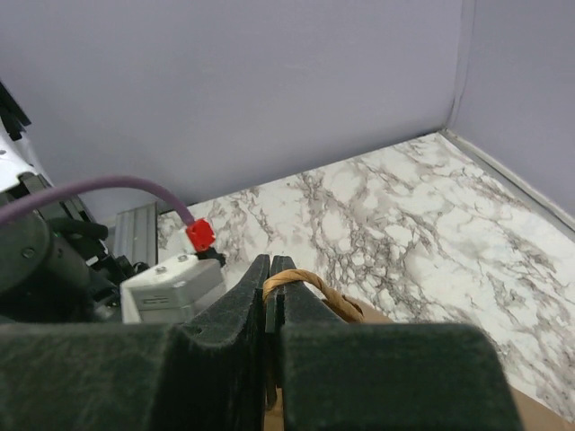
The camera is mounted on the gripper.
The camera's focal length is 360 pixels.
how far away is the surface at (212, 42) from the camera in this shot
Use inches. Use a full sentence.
The distance from the camera to the surface at (212, 42) comes out to 25 inches.
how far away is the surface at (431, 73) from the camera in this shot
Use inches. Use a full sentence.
The distance from the camera to the surface at (431, 73) comes out to 31 inches.
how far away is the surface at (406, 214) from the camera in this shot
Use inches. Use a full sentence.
The distance from the camera to the surface at (406, 214) comes out to 27 inches.
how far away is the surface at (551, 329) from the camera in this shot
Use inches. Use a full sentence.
The distance from the camera to the surface at (551, 329) comes out to 19 inches.
